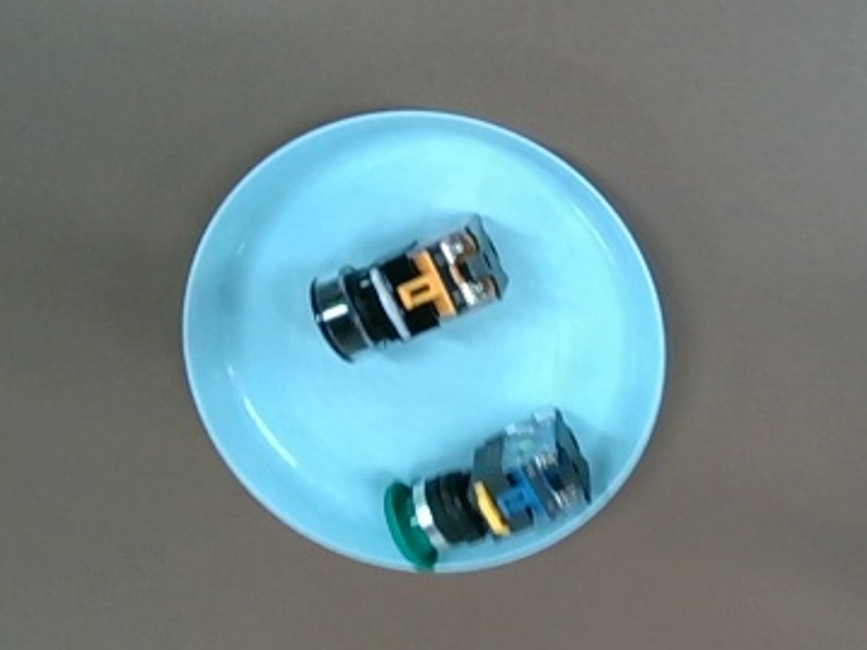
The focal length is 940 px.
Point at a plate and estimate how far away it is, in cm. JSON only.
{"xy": [317, 431], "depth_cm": 39.1}
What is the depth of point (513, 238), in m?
0.363
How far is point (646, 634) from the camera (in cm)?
42.5
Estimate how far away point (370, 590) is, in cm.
41.9
